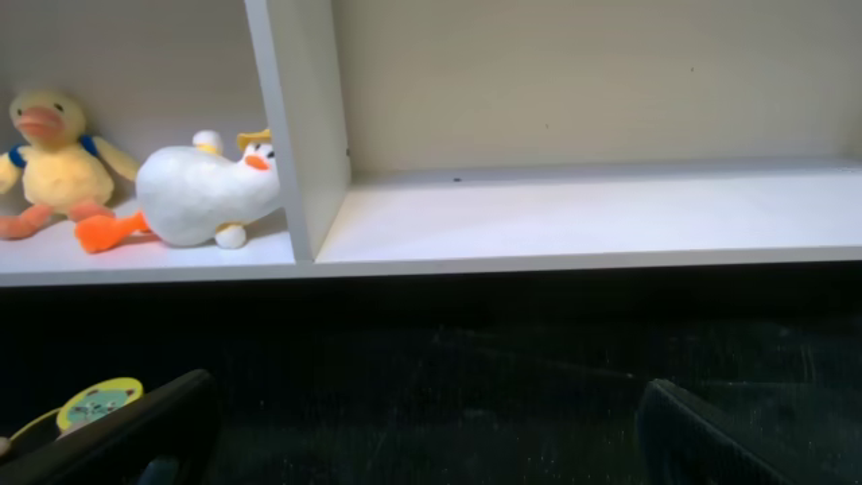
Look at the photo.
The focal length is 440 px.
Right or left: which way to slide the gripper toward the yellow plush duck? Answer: left
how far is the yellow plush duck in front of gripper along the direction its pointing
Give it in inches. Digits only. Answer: 11.3
